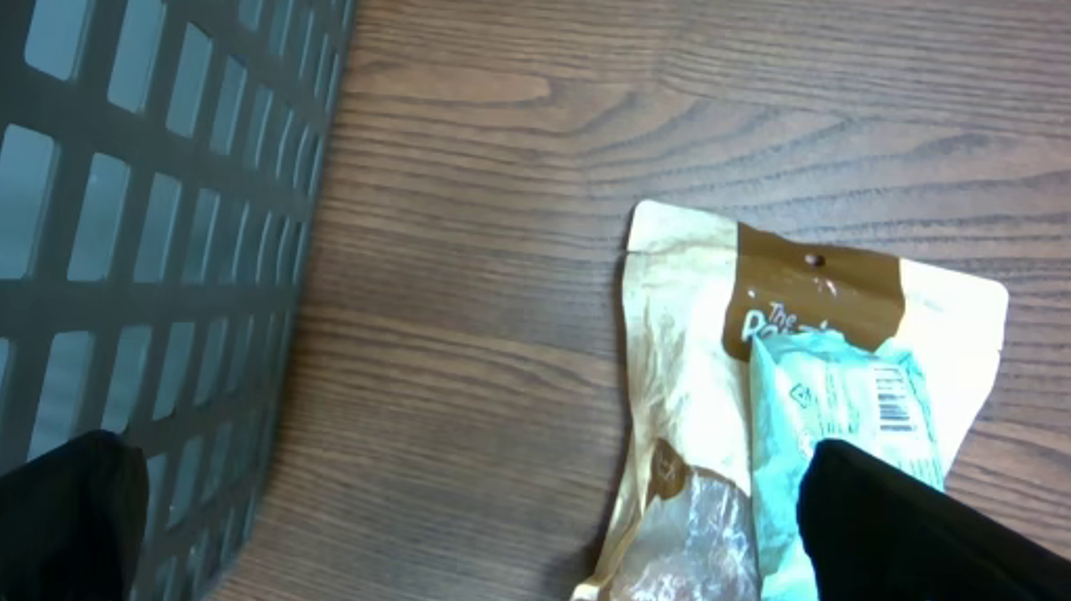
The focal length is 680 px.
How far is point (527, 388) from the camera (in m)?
0.305
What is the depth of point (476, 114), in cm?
32.0
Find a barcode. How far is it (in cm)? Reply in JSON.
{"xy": [891, 388], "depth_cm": 25.3}
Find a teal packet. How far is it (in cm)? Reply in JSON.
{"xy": [837, 390], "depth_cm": 24.6}
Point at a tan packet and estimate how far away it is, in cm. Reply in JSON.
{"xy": [730, 283], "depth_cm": 27.3}
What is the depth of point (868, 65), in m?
0.296
